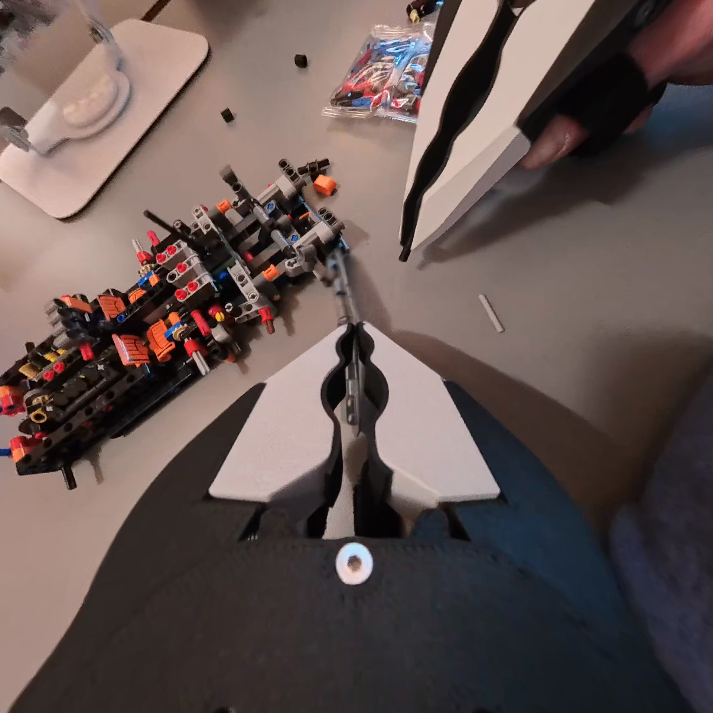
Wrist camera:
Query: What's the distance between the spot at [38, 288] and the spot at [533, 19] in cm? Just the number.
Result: 37.4
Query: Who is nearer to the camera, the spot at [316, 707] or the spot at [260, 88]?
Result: spot at [316, 707]
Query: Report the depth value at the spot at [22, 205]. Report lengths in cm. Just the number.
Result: 29.4
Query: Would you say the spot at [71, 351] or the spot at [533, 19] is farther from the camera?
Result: spot at [71, 351]
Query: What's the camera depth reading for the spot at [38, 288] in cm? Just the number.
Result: 25.7
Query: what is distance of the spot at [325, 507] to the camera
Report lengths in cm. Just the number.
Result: 15.8
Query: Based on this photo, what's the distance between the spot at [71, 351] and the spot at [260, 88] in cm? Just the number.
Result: 25.8
